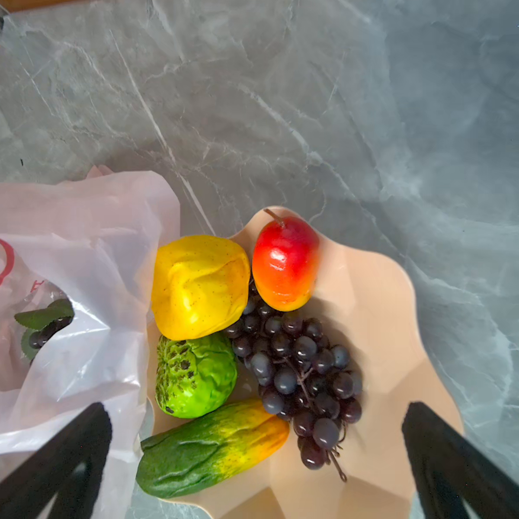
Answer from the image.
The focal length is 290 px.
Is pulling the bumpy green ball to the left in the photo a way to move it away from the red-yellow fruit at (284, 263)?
Yes
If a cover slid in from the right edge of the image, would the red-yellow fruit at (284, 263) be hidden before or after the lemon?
Before
